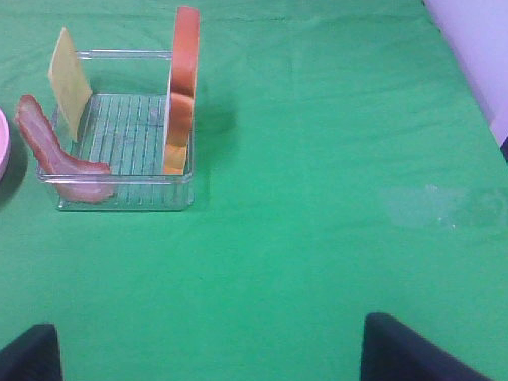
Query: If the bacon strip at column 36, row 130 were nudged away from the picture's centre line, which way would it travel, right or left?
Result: Left.
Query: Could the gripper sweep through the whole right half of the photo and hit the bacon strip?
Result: No.
